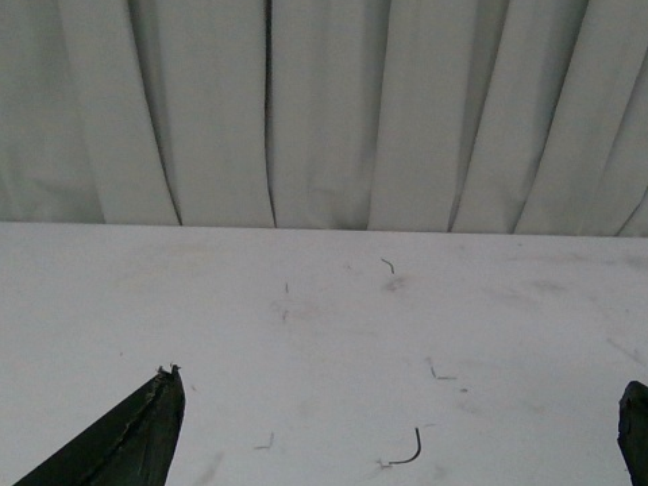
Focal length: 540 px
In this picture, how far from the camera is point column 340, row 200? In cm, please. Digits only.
68.0
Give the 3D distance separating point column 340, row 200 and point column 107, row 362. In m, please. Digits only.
0.333
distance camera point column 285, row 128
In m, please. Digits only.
0.622
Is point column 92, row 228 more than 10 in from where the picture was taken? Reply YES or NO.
YES
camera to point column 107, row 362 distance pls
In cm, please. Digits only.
48.0
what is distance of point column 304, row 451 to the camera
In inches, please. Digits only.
15.5
